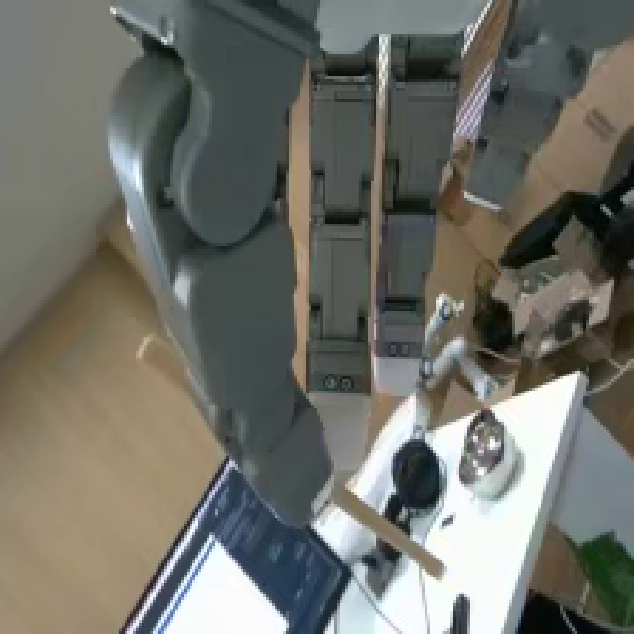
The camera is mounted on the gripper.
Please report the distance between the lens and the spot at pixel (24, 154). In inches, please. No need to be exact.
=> Approximately 67 inches.
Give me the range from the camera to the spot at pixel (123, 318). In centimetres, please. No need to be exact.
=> Approximately 255 centimetres.
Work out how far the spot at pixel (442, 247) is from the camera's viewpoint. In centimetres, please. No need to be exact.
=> Approximately 314 centimetres.
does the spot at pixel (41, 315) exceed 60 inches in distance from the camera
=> Yes.
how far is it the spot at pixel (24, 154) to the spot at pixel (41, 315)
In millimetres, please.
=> Approximately 1038 millimetres.
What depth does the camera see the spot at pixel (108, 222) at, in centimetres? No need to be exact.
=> Approximately 249 centimetres.
